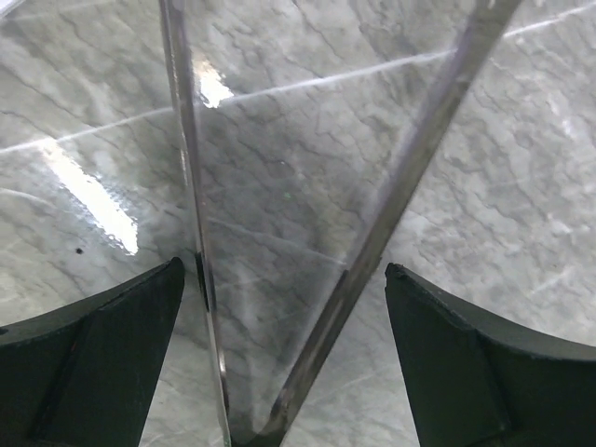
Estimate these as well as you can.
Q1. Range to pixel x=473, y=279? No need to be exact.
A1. 7 inches

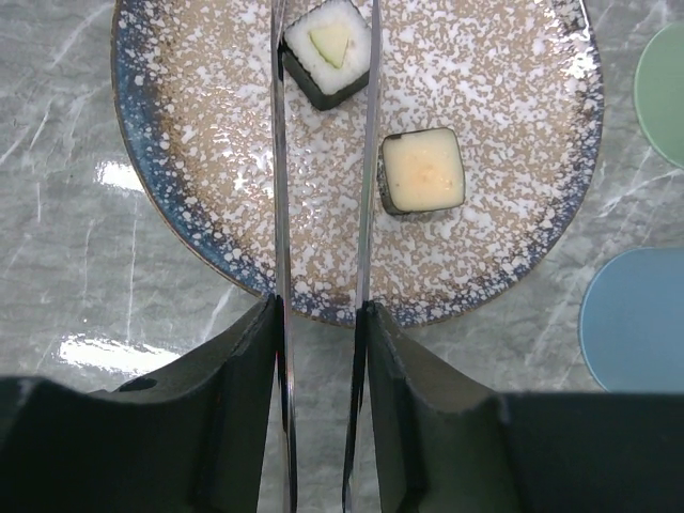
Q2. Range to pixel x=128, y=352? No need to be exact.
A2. 9 inches

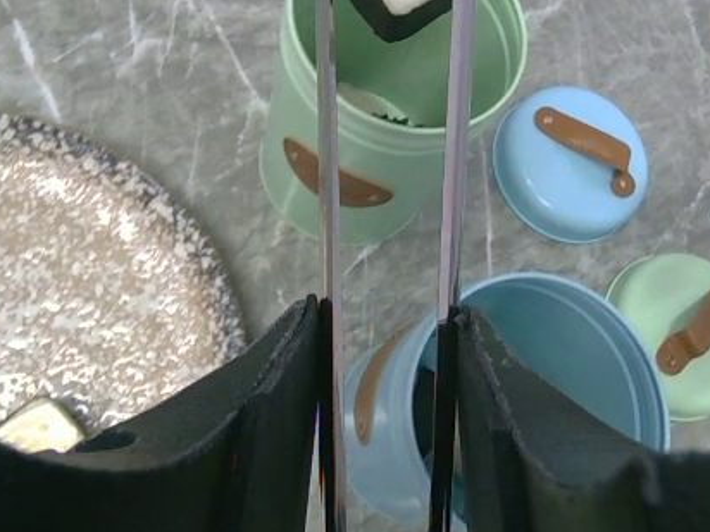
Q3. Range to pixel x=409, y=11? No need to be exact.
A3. 9 inches

